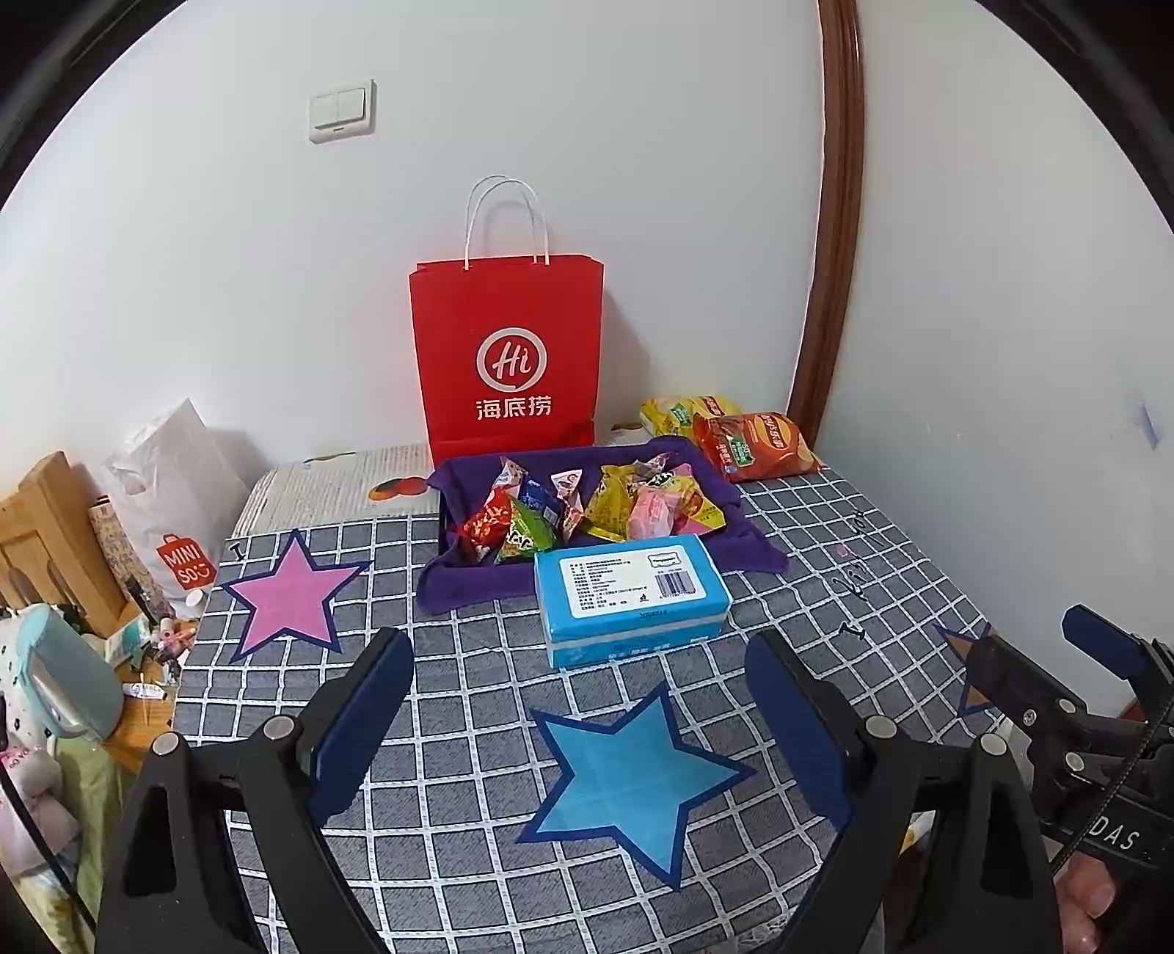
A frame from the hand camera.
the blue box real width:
3.8 in
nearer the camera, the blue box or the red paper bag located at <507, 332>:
the blue box
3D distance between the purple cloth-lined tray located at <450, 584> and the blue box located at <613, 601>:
6.0 in
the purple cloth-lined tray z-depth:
15.7 in
